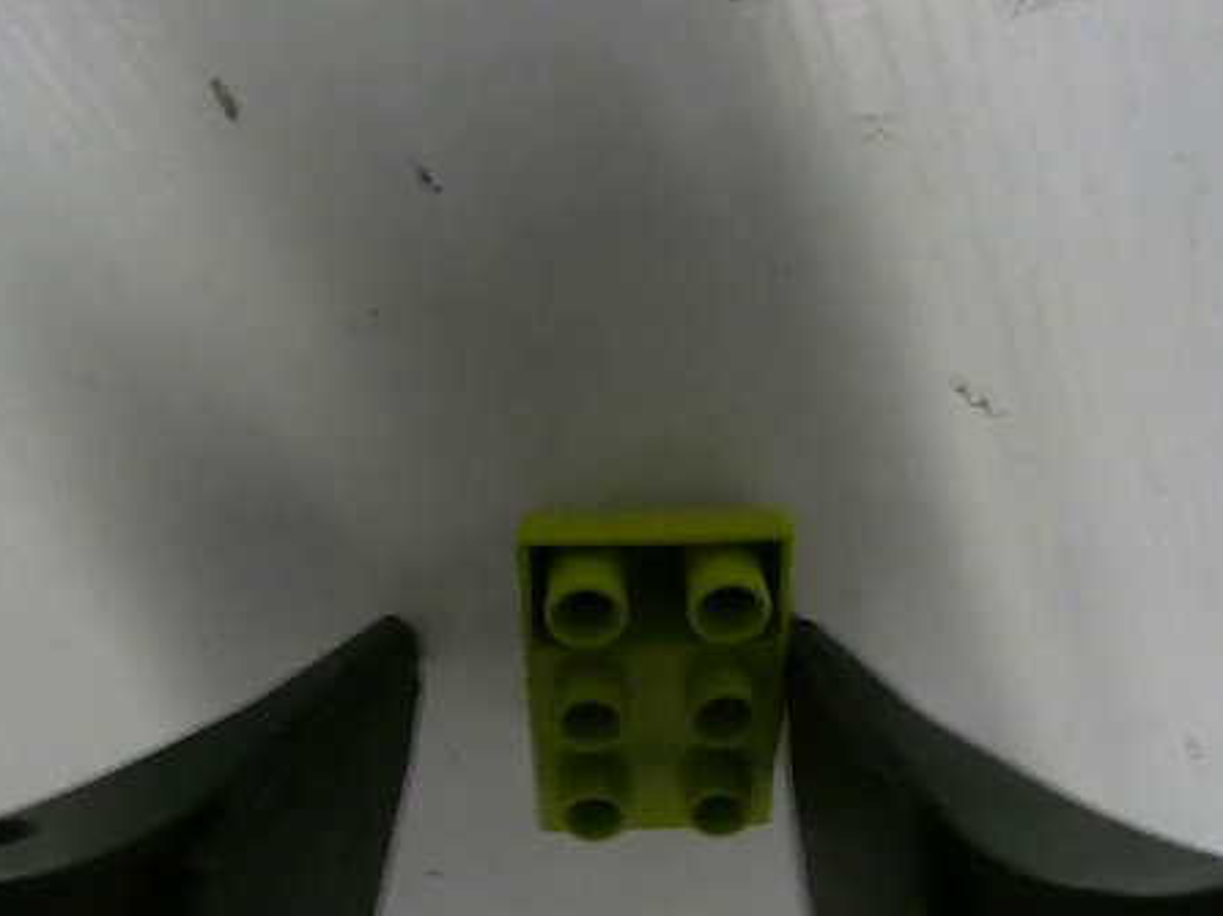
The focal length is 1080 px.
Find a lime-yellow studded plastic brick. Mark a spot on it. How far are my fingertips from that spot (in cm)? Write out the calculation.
Where the fingertips would meet: pixel (596, 638), depth: about 14.9 cm
Lime-yellow studded plastic brick: pixel (651, 610), depth: about 12.8 cm
Ahead = object depth - fingertip depth = 12.8 - 14.9 = -2.1 cm
Right of the fingertips: about 0.7 cm
Down from the fingertips: about -0.6 cm
Distance = sqrt(ahead^2 + right^2 + down^2) = sqrt((-2.1)^2 + 0.7^2 + (-0.6)^2) = 2.3 cm
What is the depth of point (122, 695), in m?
0.15
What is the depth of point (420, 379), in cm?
12.9
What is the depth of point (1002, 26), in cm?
11.0
